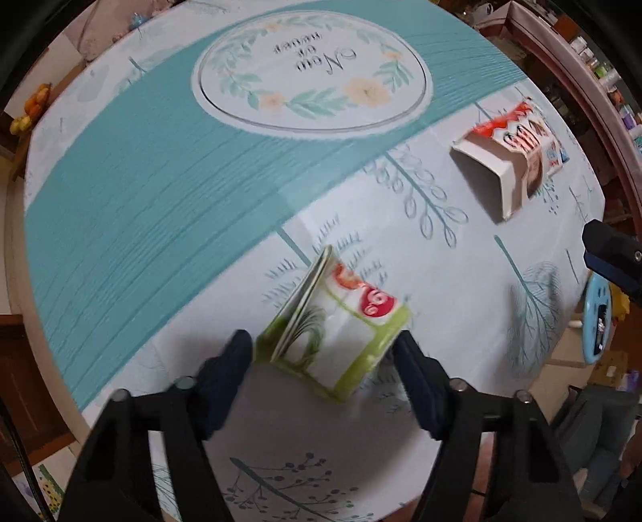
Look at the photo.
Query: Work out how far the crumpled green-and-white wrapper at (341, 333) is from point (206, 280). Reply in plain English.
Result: Around 75 millimetres, point to point.
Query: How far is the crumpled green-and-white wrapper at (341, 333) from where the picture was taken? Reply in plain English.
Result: I'd estimate 113 millimetres.
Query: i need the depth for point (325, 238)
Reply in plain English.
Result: Approximately 127 millimetres.
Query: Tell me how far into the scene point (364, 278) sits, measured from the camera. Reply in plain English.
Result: The camera is 127 millimetres from point (364, 278).
